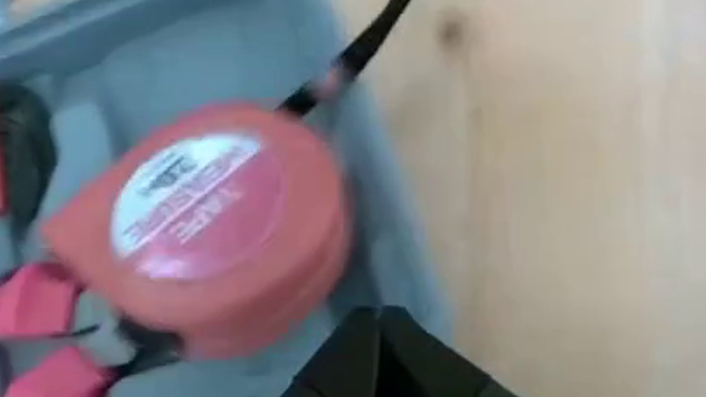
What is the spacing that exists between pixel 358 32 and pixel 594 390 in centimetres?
11.3

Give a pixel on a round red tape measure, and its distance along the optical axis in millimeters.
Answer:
(205,229), 109 millimeters

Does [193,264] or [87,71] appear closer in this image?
[193,264]

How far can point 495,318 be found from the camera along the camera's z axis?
0.15 metres

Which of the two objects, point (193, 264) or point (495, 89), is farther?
point (495, 89)

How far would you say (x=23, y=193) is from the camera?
13.7 cm

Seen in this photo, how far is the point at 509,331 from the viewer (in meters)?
0.14

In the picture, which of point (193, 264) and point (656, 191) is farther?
point (656, 191)

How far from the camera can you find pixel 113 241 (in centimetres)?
11.1

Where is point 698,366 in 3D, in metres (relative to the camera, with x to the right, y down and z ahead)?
(0.084, 0.041, 0.140)

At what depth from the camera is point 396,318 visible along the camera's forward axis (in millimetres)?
99

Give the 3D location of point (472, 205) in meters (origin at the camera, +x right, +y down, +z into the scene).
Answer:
(0.031, 0.002, 0.151)

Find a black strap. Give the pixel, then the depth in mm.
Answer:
[385, 14], 152 mm

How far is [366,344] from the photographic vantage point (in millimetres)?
86

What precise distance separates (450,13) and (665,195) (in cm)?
7.4

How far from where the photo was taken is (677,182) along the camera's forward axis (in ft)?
0.48

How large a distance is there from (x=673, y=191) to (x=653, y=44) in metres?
0.04

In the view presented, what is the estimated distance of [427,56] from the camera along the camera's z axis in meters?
0.16

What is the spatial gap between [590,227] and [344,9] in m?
0.09
